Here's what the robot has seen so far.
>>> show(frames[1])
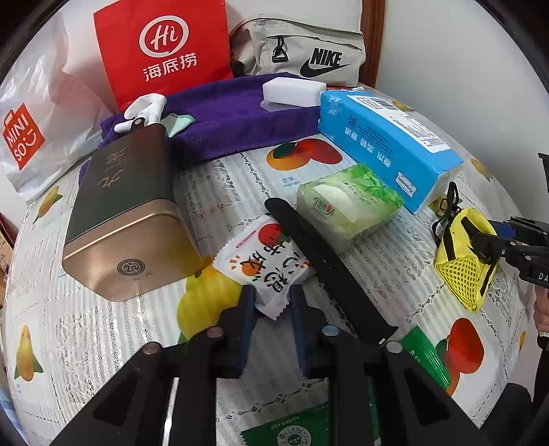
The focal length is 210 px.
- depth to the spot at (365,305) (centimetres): 11.2
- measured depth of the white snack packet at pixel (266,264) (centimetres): 13.3
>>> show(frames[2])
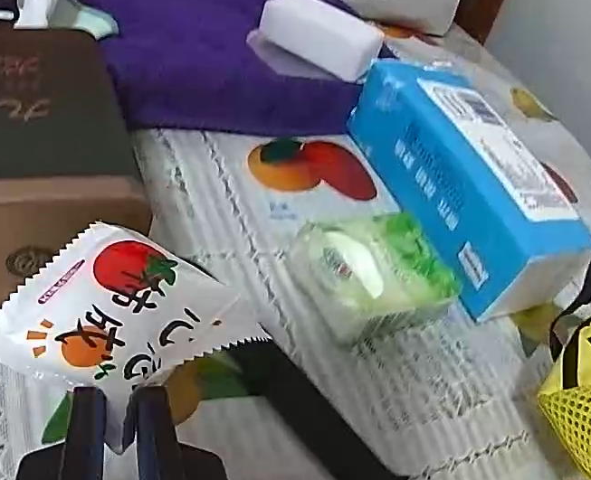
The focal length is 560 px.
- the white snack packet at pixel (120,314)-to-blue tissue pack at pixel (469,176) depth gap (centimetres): 15.4
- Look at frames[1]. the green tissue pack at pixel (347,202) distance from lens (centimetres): 13.8
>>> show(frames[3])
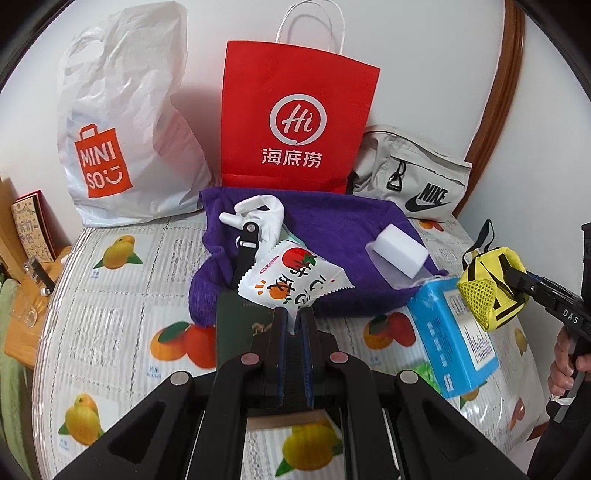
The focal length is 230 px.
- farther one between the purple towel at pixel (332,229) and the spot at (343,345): purple towel at pixel (332,229)
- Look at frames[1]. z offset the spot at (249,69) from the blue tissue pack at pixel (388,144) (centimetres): 18.0
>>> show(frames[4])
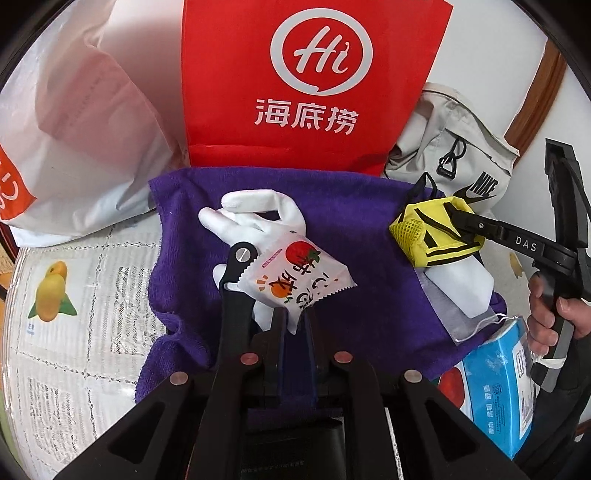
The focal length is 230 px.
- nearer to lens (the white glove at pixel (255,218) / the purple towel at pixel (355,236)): white glove
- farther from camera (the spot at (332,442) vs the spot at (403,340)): spot at (403,340)
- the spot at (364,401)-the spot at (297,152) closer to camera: spot at (364,401)
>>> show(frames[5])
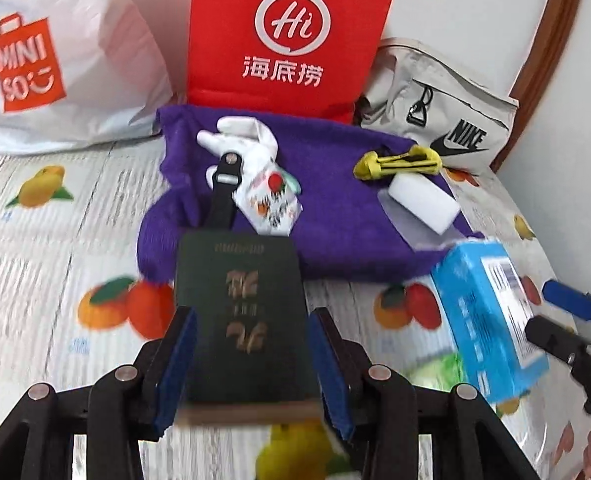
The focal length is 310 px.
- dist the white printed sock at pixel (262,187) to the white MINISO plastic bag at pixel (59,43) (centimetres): 23.1
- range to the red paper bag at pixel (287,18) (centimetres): 27.0
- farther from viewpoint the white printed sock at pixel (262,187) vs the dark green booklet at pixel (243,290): white printed sock
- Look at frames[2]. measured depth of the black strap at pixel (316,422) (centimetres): 20.7
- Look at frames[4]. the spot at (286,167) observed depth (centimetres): 22.2
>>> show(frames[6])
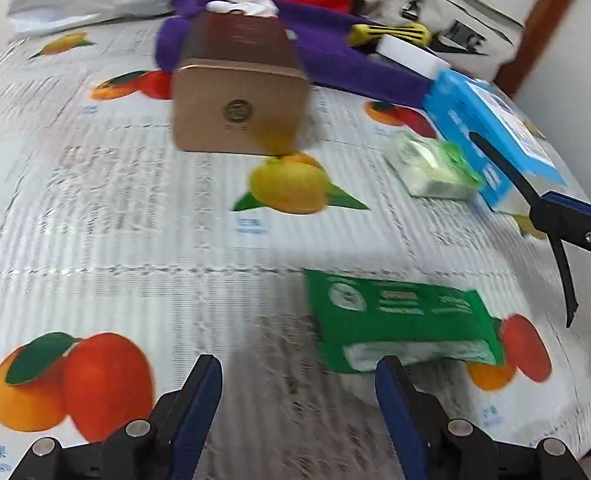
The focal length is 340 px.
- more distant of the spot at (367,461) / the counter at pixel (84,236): counter at pixel (84,236)
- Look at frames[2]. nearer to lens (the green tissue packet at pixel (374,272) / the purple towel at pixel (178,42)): green tissue packet
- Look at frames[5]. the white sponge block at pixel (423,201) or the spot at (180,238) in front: spot at (180,238)
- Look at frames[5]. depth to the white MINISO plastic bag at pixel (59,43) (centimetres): 15.7
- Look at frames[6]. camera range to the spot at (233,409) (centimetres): 12.4
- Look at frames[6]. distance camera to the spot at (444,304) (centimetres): 17.2
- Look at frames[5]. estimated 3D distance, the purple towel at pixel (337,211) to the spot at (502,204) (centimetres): 40.3
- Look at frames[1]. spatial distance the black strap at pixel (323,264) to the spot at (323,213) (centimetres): 3.3
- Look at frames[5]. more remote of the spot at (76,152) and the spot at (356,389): spot at (76,152)
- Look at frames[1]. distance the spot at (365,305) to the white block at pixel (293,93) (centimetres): 26.9
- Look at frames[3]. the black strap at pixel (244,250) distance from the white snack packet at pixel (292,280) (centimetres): 16.1
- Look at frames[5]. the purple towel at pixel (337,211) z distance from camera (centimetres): 31.9
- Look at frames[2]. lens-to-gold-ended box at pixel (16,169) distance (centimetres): 15.9
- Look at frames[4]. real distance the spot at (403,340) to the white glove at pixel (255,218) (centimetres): 16.3
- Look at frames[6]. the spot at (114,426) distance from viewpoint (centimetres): 10.6
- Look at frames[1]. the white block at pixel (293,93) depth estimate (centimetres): 23.6
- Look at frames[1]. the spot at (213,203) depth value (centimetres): 17.1
